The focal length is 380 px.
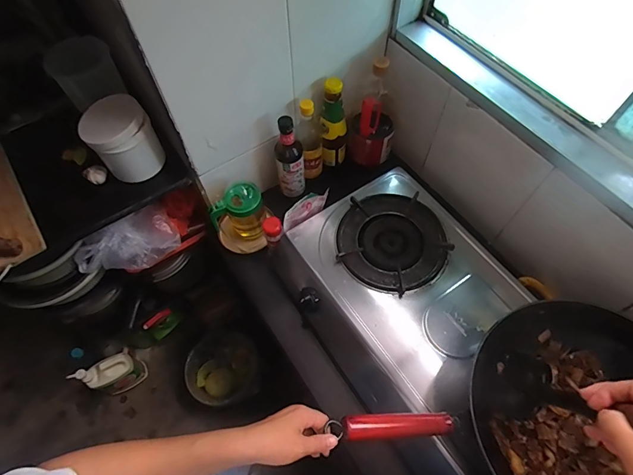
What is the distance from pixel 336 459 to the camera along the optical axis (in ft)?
3.970

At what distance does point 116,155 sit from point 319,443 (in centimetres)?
65.7

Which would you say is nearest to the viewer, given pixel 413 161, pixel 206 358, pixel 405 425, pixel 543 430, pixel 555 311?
pixel 405 425

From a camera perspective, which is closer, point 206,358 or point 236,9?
point 236,9

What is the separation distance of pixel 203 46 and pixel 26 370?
4.868ft

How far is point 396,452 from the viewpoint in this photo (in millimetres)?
1152

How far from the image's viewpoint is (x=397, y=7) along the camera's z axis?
0.803 metres

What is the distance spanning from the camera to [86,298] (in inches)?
39.97

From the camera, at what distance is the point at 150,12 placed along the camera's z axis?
0.520 metres

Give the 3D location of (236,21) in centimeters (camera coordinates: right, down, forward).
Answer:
(-13.1, -35.3, 62.8)

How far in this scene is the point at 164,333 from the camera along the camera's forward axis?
1.412 m

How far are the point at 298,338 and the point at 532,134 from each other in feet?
2.123

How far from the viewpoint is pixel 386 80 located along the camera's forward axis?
0.925 meters

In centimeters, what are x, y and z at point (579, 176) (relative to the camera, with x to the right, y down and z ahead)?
(44.6, -10.3, 65.1)

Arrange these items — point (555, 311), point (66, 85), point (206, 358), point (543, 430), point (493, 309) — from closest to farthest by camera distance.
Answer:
point (543, 430) < point (555, 311) < point (493, 309) < point (66, 85) < point (206, 358)

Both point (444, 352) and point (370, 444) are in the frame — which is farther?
point (370, 444)

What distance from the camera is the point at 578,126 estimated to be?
68.2cm

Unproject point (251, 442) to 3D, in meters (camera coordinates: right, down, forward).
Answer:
(-0.076, 0.239, 0.447)

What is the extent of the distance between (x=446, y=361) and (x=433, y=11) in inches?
28.82

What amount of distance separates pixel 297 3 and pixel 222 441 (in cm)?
69.3

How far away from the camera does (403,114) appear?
0.937 meters

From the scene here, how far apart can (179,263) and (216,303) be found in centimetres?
33.8

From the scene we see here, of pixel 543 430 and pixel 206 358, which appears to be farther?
pixel 206 358
